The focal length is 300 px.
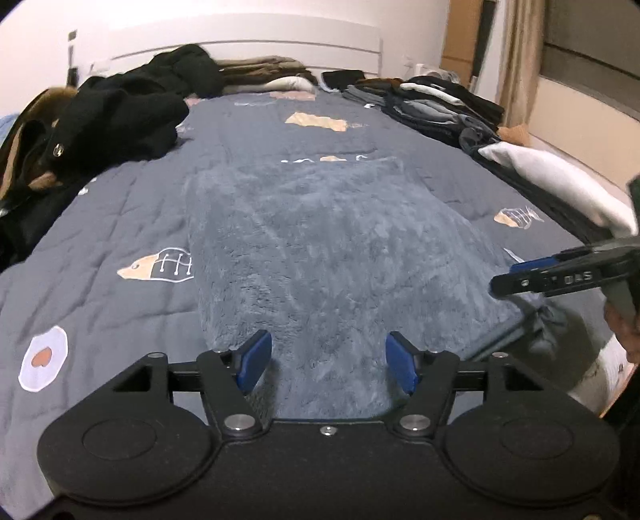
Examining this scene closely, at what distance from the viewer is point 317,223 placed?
0.267 meters

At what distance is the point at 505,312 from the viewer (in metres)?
0.217

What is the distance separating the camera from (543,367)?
21.8 centimetres

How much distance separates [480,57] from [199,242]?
217.3 centimetres

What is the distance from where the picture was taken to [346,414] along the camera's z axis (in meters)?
0.149

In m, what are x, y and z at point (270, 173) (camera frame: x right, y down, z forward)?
(-0.069, -0.107, 0.339)

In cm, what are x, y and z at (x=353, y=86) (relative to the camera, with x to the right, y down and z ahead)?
(11.9, -87.6, 128.2)

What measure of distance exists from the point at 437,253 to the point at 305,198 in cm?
14.1

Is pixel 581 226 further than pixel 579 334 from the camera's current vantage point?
Yes

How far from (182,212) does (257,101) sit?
2.902ft

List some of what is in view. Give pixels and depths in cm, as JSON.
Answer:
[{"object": "quilt", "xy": [120, 224], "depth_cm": 32.2}, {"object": "headboard", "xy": [267, 39], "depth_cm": 134.4}]

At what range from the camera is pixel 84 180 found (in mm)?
397

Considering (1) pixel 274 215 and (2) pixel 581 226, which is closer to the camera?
(1) pixel 274 215

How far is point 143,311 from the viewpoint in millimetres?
224

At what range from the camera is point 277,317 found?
0.619 ft

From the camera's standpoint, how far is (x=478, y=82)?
5.174ft

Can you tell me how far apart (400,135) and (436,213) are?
602 millimetres

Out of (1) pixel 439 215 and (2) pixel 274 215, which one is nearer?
(2) pixel 274 215
